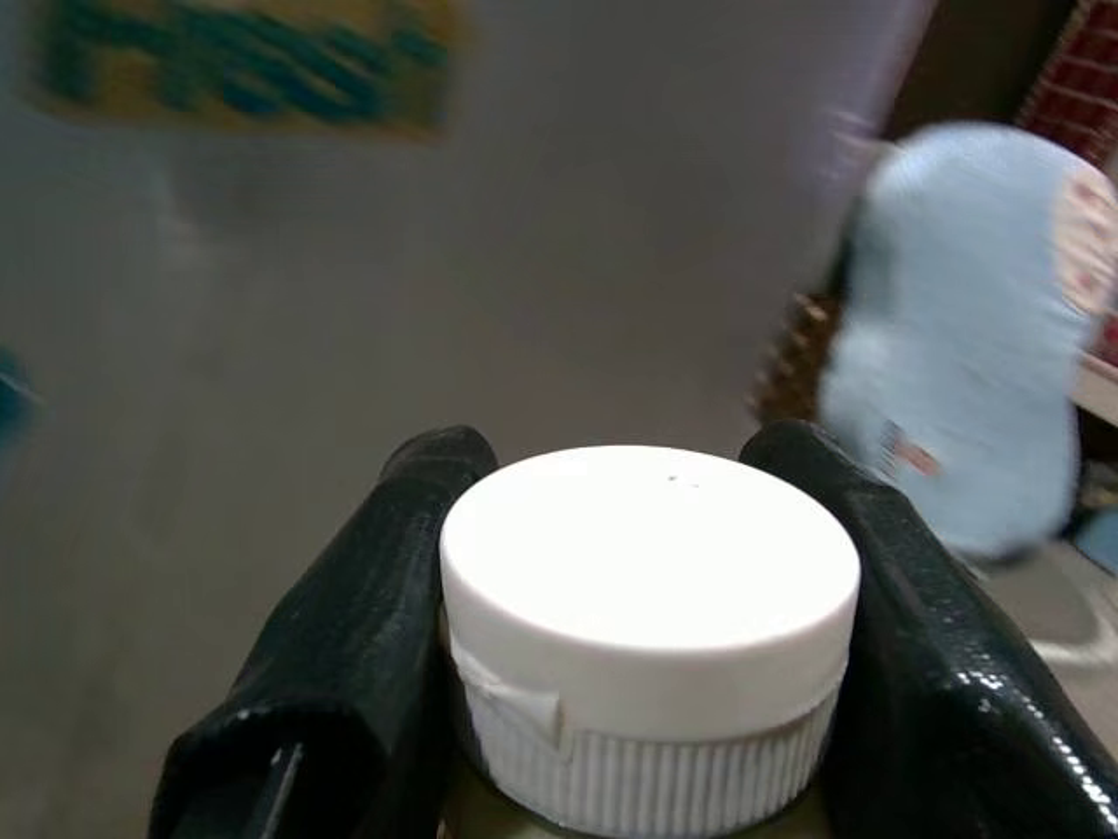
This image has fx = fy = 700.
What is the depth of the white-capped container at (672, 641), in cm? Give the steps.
True span ≈ 3.4 cm
Edges: (449, 641), (848, 641)
Span in the image = 848 - 449 = 399 px
Depth = focal length · true span / span in the image = 700 · 3.4 / 399 = 6.0 cm
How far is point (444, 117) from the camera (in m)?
0.20
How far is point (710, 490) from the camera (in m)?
0.07
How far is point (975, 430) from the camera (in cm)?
69.8
